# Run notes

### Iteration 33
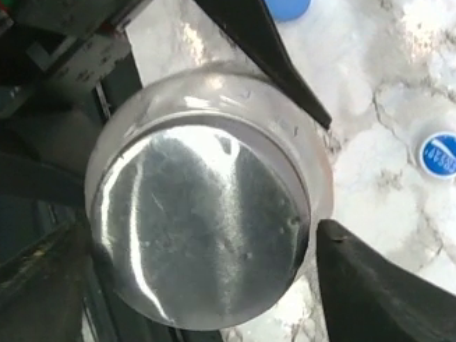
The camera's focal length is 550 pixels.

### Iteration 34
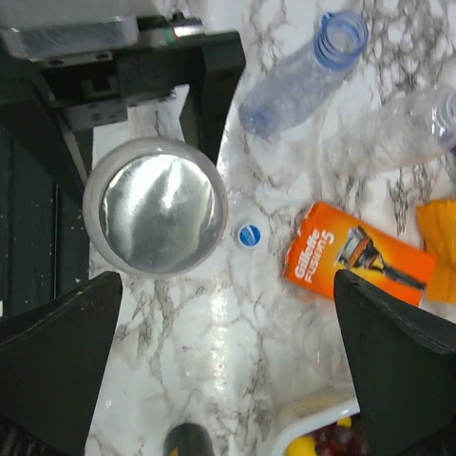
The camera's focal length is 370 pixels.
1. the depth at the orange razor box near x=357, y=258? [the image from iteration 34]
45 centimetres
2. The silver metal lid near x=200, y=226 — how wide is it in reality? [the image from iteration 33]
5 centimetres
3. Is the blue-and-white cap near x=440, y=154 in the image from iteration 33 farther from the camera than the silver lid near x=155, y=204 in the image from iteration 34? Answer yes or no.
yes
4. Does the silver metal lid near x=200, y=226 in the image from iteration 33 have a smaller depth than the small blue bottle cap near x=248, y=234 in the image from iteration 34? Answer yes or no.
yes
